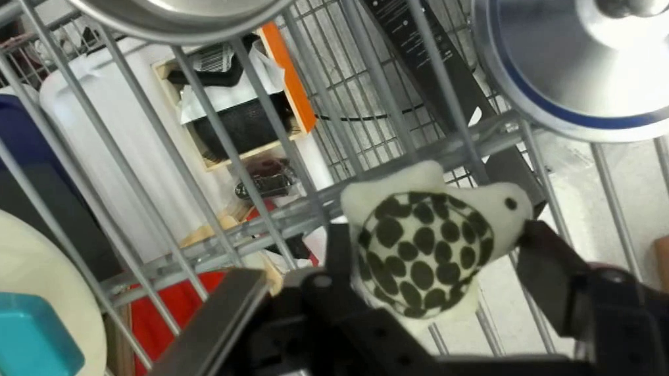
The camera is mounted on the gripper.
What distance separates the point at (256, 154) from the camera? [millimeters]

The point at (256, 154) sits about 577 millimeters away.

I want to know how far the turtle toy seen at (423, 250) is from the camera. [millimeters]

It's about 152 millimeters away.

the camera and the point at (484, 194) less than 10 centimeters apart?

no

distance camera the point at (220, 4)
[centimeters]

16.1 centimeters or so.

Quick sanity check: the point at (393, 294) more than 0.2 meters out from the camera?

no

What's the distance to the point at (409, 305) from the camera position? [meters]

Approximately 0.152 meters.

